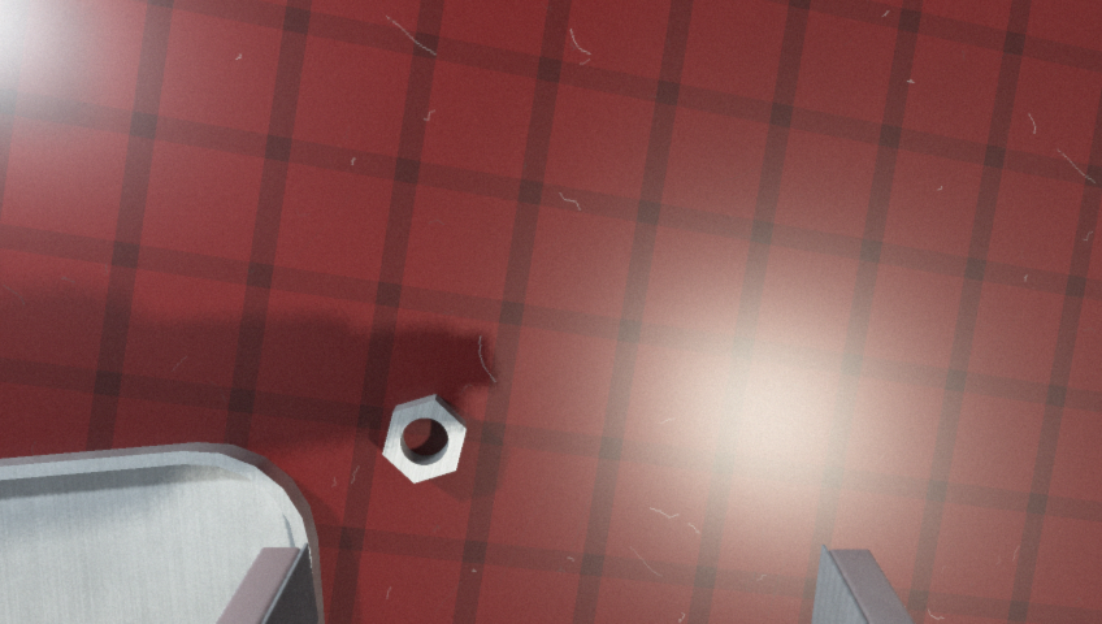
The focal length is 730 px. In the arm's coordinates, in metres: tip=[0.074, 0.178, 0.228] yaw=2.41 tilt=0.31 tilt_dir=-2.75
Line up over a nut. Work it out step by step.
Nut: at (417, 462)
Going straight down, the gripper lands at: (514, 437)
Gap right in the image ≈ -0.034 m
Gap up in the image ≈ -0.005 m
Image right, in the arm's axes = (cos(yaw), sin(yaw)) = (cos(2.41), sin(2.41)) = (-0.744, 0.668)
Image up, in the arm's axes = (-sin(yaw), cos(yaw)) = (-0.668, -0.744)
Move = gap right · image right + gap up · image up = -0.034 · (-0.744, 0.668) + (-0.005) · (-0.668, -0.744) = (0.029, -0.019) m
New position = tip + move = (0.074, 0.178) + (0.029, -0.019) = (0.103, 0.159) m
Distance to move = √(0.029² + (-0.019)²) = 0.035 m
Lined up already (within 0.02 m)? 0.035 ≥ 0.02, so no
